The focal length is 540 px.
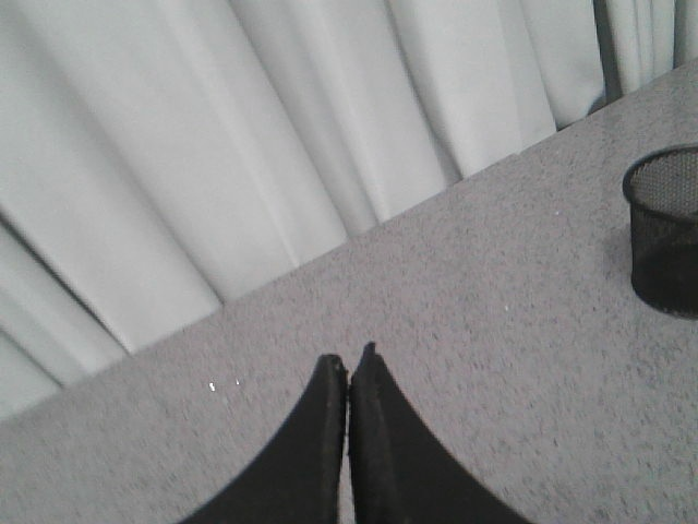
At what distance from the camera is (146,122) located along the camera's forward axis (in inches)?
19.14

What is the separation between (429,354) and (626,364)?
142mm

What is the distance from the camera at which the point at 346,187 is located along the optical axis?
23.23 inches

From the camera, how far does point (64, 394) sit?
0.539 meters

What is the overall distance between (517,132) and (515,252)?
178 mm

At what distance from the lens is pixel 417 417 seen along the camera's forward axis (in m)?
0.088

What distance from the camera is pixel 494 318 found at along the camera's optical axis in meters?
0.447

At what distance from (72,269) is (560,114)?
1.877 ft

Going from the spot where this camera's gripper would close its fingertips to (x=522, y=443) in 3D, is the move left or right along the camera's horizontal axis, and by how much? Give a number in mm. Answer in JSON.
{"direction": "right", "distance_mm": 114}

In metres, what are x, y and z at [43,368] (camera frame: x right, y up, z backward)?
(-0.304, -0.127, -0.538)

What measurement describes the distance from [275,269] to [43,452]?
269 millimetres

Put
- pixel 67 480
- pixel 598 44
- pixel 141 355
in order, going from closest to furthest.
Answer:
pixel 67 480 < pixel 141 355 < pixel 598 44

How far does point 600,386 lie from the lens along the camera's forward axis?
371mm

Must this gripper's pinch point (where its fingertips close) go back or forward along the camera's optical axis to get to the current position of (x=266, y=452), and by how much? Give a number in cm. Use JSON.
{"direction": "back", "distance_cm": 4.1}

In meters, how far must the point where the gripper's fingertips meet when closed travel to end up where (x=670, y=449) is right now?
0.300

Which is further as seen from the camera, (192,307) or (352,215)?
(352,215)

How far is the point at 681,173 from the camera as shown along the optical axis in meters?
0.386

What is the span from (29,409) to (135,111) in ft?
1.031

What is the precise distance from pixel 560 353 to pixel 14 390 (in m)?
0.504

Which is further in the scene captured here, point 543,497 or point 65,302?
point 65,302

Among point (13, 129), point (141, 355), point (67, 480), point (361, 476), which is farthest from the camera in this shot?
point (141, 355)

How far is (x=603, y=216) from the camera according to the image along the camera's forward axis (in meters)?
0.502

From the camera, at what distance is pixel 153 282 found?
52.8 cm

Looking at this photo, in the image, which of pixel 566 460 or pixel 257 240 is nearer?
pixel 566 460

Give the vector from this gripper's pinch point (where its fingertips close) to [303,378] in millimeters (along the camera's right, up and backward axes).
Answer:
(-39, -85, -344)

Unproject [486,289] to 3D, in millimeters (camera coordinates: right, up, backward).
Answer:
(121, -44, -475)

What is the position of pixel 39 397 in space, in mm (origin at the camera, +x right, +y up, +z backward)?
(-310, -158, -544)
